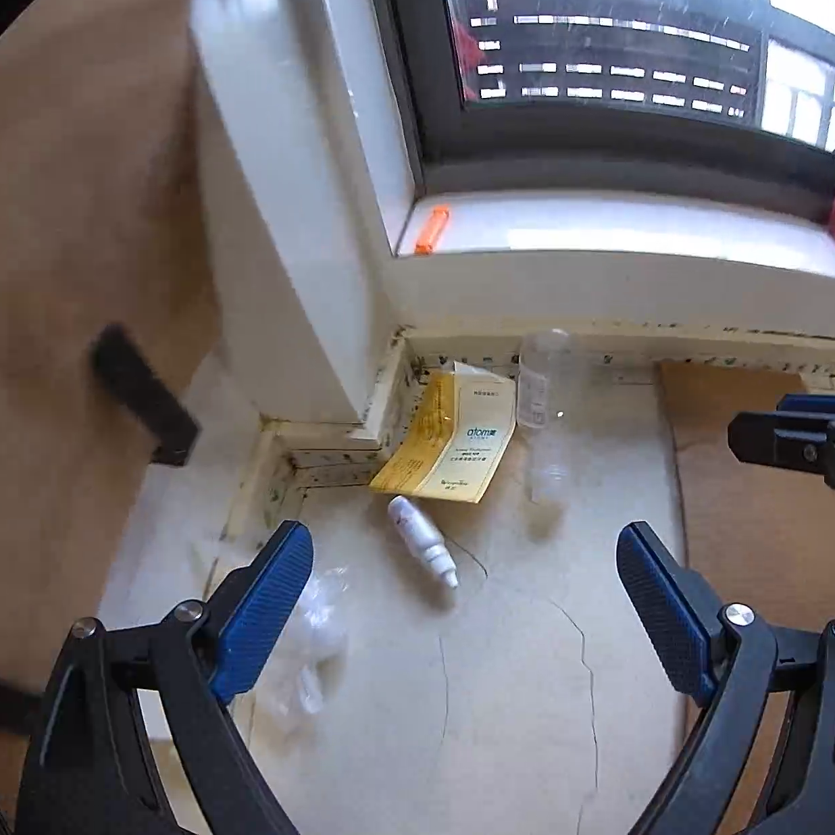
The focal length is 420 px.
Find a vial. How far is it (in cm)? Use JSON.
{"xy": [425, 542], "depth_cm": 25.6}
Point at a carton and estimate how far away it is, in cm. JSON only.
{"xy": [445, 440], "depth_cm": 29.8}
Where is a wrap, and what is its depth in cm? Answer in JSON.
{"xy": [320, 633], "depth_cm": 24.6}
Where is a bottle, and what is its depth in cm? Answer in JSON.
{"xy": [546, 407], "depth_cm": 33.0}
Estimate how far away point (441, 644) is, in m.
0.235
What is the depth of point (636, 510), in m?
0.267
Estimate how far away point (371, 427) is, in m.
0.297
